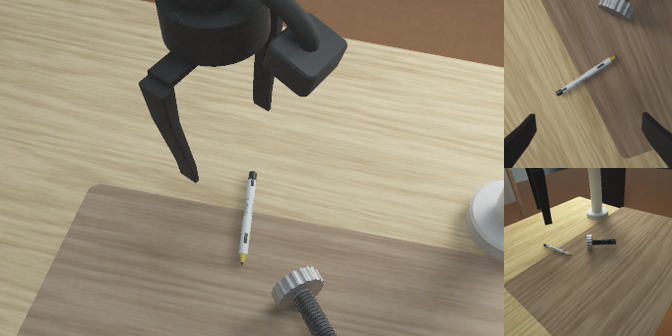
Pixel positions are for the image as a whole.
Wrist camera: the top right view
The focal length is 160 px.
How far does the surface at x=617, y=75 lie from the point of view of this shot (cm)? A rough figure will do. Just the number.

26

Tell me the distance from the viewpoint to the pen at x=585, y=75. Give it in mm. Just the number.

254

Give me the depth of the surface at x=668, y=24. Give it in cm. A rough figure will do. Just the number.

24

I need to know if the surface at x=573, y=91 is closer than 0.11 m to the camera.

No.

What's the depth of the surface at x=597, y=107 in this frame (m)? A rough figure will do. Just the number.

0.28

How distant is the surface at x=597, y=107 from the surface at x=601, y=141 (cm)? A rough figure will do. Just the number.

7

